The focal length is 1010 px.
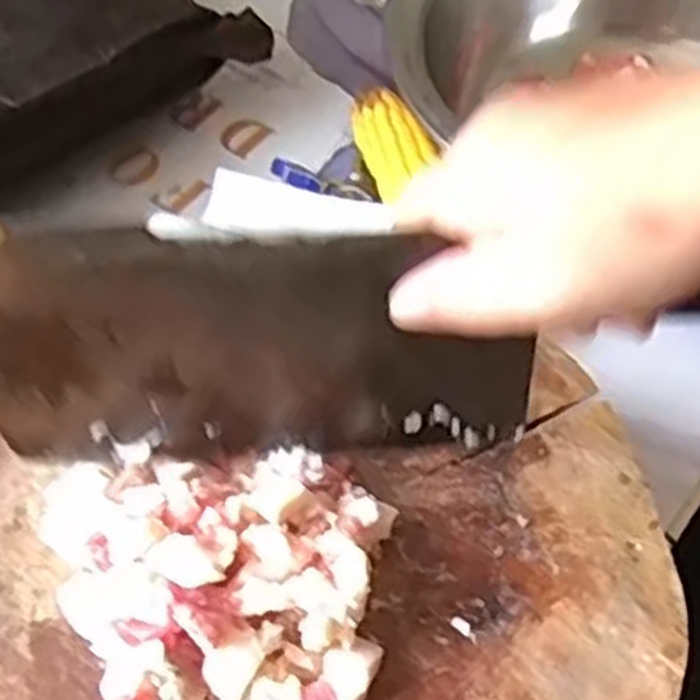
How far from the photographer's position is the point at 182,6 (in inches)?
25.02

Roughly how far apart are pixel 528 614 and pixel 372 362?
4.42 inches

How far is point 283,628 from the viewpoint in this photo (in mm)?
340

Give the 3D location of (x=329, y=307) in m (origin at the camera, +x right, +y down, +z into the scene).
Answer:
(-0.006, -0.012, 0.324)

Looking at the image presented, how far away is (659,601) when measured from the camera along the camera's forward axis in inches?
14.58

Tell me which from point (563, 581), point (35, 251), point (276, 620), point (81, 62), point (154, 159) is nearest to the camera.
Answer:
point (35, 251)

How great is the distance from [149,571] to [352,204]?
311 mm

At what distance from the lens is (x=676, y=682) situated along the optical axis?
35.0 cm

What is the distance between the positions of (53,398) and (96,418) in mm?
17

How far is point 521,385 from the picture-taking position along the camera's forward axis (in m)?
0.36

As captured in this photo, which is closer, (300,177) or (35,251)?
(35,251)

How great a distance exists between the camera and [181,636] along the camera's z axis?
32.3cm

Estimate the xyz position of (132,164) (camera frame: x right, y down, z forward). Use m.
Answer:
(-0.134, -0.112, 0.646)

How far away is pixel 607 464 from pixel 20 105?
371mm

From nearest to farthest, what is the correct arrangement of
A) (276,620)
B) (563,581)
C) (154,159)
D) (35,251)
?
(35,251), (276,620), (563,581), (154,159)

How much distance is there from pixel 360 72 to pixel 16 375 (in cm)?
42.3

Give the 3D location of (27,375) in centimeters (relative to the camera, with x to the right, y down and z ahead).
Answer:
(-11.0, 0.9, 34.8)

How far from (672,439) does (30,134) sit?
0.39 meters

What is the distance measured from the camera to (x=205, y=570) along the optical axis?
333 millimetres

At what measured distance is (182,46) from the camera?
0.62 meters

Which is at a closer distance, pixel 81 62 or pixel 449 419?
pixel 449 419

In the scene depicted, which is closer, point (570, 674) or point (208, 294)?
point (208, 294)

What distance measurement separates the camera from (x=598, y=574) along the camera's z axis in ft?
1.24
